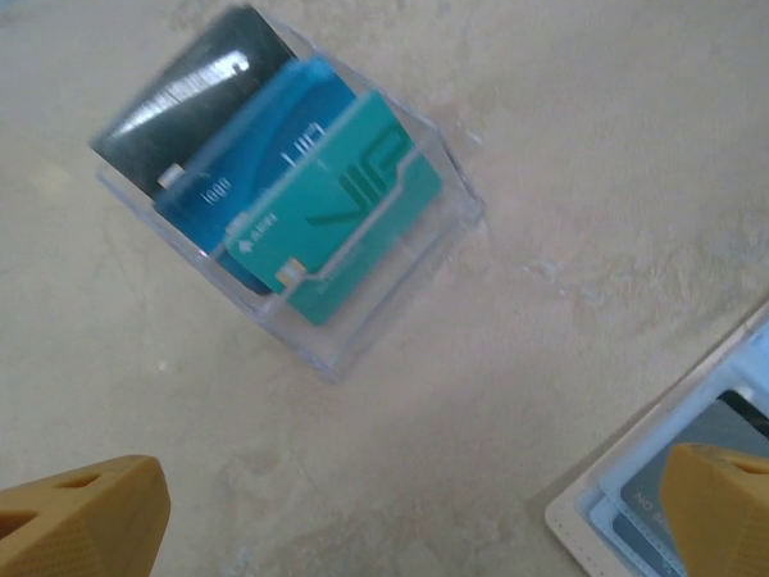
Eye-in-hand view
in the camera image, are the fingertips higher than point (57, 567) yes
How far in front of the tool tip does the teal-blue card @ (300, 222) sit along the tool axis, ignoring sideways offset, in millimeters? about 121 mm
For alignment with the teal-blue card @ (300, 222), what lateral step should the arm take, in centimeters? left by 4.3 cm
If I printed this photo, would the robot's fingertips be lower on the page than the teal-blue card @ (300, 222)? yes
